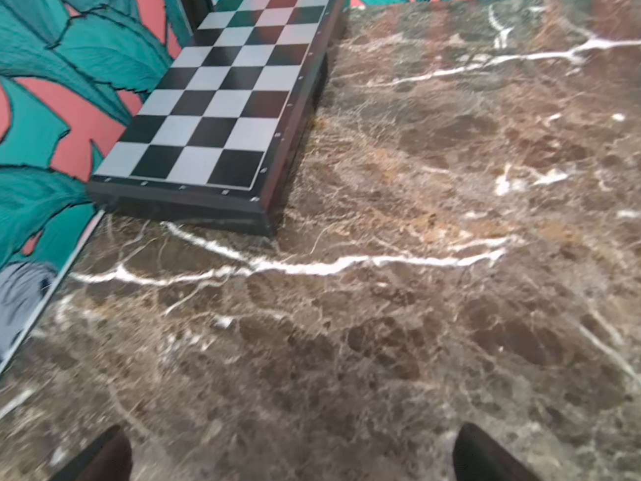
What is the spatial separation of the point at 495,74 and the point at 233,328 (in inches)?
11.04

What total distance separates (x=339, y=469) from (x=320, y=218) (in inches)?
5.43

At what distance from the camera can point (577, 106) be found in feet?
0.854

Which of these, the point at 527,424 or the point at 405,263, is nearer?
the point at 527,424

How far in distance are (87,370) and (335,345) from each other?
5.85 inches

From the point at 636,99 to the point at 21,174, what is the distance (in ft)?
1.490

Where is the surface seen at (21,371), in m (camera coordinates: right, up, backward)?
(-0.187, -0.076, -0.187)

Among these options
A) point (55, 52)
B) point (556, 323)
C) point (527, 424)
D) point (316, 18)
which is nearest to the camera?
point (527, 424)

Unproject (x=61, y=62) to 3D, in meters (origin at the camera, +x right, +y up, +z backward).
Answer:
(-0.217, 0.139, -0.262)

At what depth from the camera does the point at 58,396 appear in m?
0.177

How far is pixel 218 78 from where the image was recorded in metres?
0.286

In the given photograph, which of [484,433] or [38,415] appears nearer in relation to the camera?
[484,433]

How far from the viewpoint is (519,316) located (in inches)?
7.11

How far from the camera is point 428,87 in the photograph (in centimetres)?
29.4

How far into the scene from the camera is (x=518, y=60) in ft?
0.982

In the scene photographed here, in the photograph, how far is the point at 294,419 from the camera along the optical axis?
0.162 m

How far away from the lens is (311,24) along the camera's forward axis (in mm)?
315

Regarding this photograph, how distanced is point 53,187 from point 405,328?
11.77 inches

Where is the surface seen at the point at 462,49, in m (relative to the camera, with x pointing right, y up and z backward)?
(0.125, 0.159, -0.318)

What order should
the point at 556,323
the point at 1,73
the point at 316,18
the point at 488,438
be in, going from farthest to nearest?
the point at 316,18
the point at 1,73
the point at 556,323
the point at 488,438

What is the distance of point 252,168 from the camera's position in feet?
0.720

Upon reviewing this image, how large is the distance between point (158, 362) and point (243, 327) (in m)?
0.053

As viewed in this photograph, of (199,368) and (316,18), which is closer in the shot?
(199,368)
